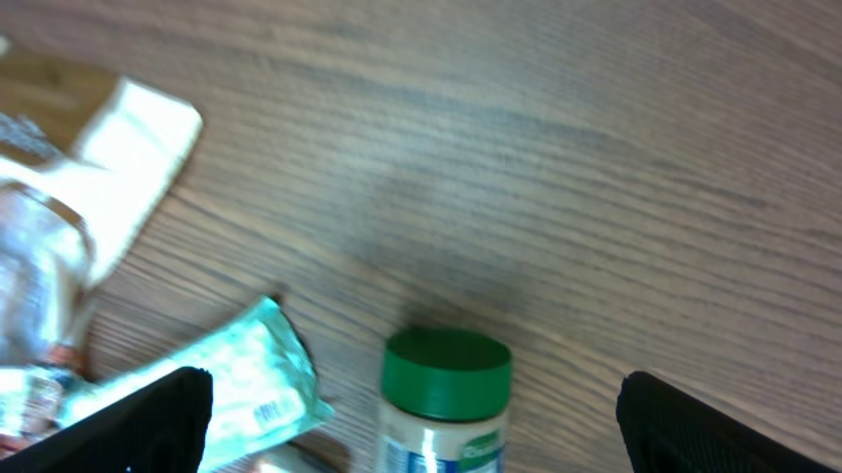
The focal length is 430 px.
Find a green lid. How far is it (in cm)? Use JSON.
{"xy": [445, 381], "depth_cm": 19.0}
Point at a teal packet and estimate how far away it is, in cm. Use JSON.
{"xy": [270, 407], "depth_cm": 23.6}
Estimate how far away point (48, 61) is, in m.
0.233
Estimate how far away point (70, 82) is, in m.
0.231
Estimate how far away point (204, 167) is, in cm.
24.2
